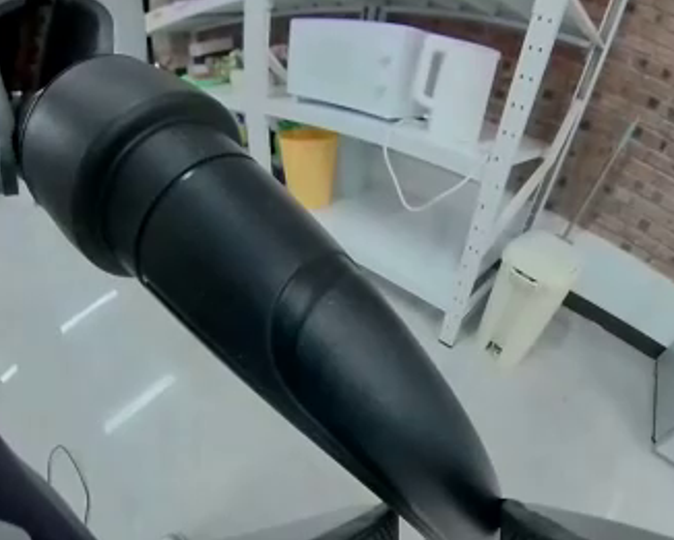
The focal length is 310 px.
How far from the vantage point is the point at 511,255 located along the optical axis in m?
0.755

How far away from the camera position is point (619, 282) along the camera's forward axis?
0.941 meters

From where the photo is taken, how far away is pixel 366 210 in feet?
4.477

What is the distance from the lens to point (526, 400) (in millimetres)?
789

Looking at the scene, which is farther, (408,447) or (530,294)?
(530,294)

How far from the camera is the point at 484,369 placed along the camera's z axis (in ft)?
2.972

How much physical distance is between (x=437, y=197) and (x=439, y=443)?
143.1 cm

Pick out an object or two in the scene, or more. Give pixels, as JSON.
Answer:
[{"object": "smooth rigid black end tube", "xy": [269, 292]}]

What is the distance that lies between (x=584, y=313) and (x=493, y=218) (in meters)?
0.855

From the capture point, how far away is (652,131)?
2.372 feet

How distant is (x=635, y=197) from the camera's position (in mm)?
831

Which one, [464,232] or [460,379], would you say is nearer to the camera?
[460,379]

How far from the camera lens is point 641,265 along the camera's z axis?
858 millimetres

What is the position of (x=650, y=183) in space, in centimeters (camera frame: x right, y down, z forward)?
(105.9, -40.3, 77.5)

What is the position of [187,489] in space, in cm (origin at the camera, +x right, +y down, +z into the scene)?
(-40.9, 49.5, 66.6)

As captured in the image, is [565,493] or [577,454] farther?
[577,454]

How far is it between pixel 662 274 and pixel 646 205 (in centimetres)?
29.2

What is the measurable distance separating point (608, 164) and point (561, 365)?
76.8 cm
